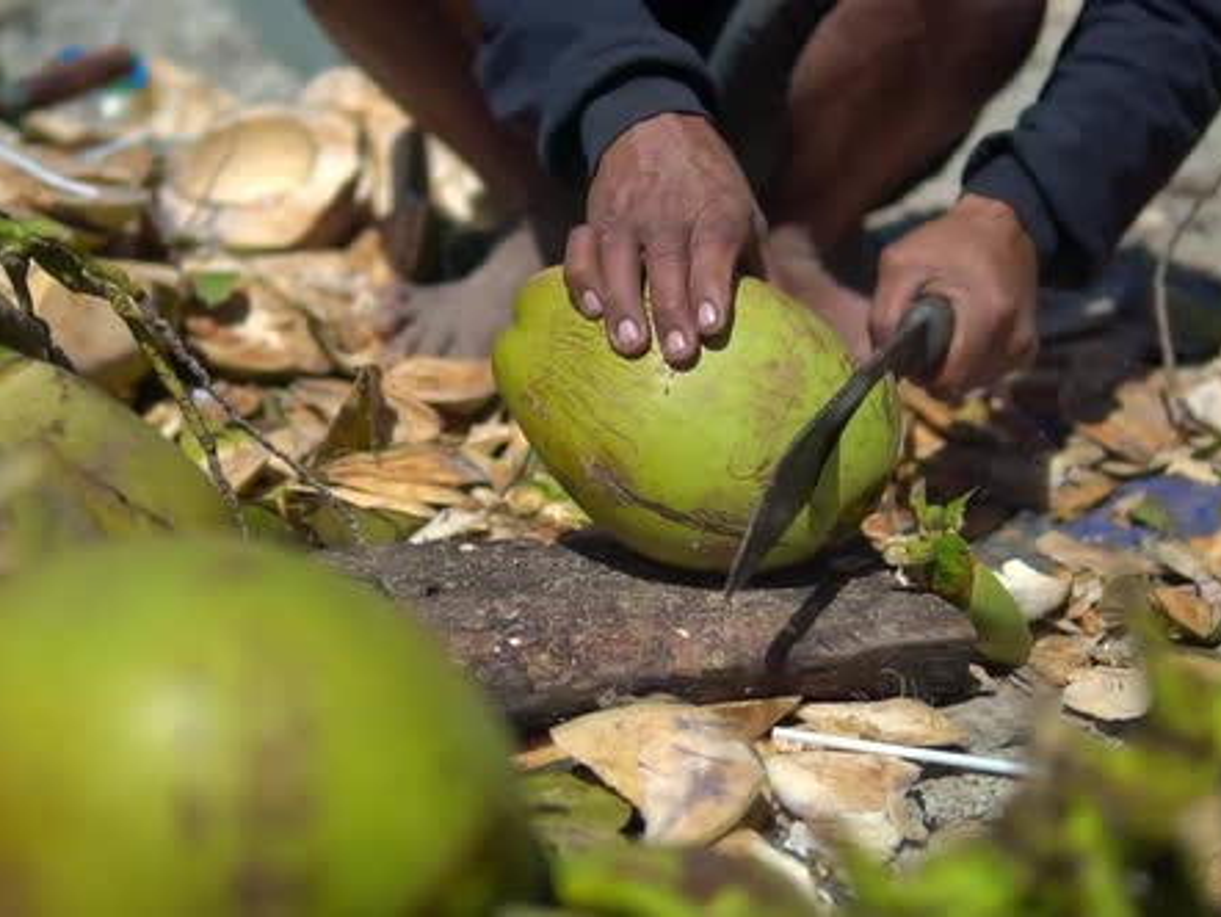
Range to the wooden log? -> ~1.37 meters
How far back from the lens is the surface at (73, 680)? -> ~0.94 meters
0.8 meters: is the surface at (703, 178) farther than that from the camera? Return a boolean. -> true
